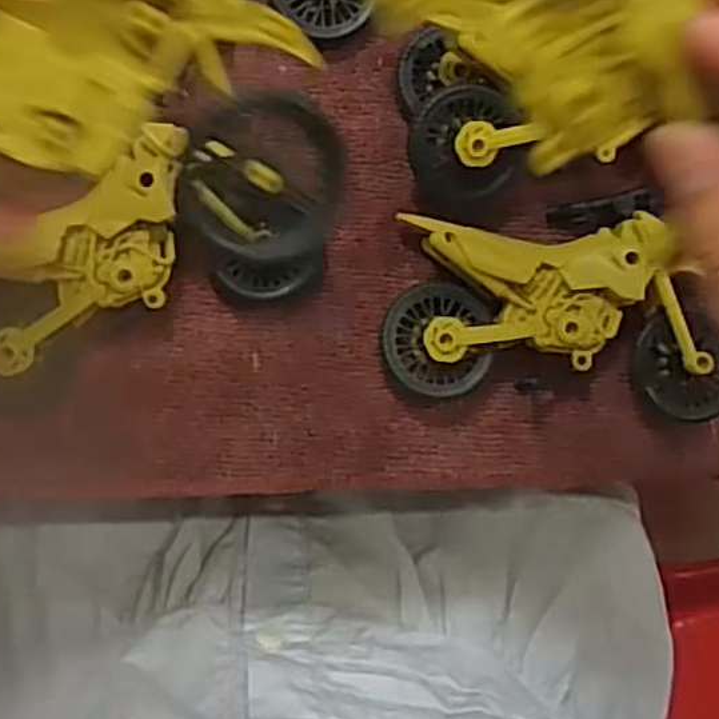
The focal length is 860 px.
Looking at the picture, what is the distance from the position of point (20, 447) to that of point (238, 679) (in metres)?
0.114

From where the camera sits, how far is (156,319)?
0.275 m

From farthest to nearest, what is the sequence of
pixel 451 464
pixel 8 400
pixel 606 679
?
pixel 606 679
pixel 451 464
pixel 8 400

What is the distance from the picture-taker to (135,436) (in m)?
0.277

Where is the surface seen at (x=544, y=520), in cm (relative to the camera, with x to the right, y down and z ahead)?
(8.3, 7.1, 40.7)

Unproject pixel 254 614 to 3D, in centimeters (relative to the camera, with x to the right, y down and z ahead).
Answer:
(-4.2, 9.9, 35.7)

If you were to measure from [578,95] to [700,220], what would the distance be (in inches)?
1.34

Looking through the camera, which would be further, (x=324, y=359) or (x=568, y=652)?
(x=568, y=652)

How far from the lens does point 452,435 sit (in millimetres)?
293

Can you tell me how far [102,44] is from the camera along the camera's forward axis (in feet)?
0.563

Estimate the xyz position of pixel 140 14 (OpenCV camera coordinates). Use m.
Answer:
(-0.045, -0.071, 0.169)

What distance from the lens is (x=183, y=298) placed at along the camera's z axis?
27.7 centimetres

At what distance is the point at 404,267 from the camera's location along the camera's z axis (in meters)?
0.290

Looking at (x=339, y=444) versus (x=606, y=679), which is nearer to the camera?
(x=339, y=444)

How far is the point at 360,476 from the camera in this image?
293mm

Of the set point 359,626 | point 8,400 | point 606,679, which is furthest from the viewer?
point 606,679

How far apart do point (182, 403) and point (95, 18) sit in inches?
5.48

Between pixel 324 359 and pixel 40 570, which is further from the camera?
pixel 40 570

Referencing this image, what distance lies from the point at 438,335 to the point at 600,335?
0.178 feet

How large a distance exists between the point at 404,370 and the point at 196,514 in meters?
0.157

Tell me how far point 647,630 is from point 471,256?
0.273m

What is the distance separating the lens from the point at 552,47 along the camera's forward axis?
0.149 metres

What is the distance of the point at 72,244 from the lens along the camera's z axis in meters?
0.258
